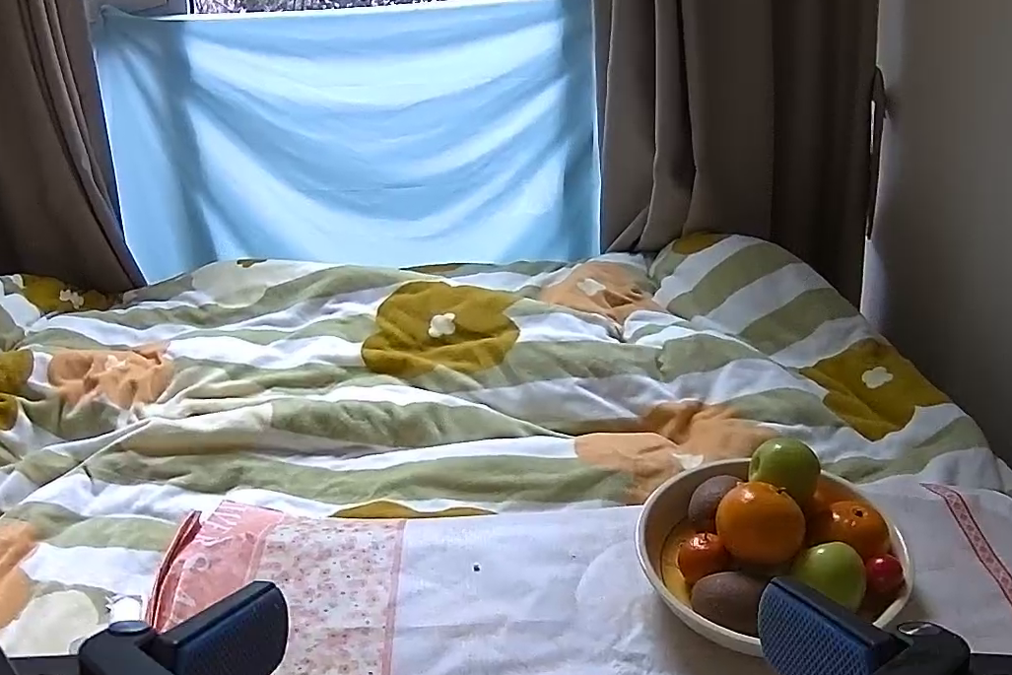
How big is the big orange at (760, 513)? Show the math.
Actual size ≈ 5.3 cm
Endpoints: (760, 483), (760, 565)
Size in the image = 565 - 483 = 82 px
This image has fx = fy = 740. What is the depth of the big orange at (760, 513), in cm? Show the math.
Distance = focal length * actual size / size in the image = 740 * 5.3 / 82 = 47.8 cm
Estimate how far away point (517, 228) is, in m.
1.68
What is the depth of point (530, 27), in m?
1.45
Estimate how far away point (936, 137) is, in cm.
118.2
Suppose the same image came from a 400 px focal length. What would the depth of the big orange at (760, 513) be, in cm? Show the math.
Distance = focal length * actual size / size in the image = 400 * 5.3 / 82 = 25.9 cm
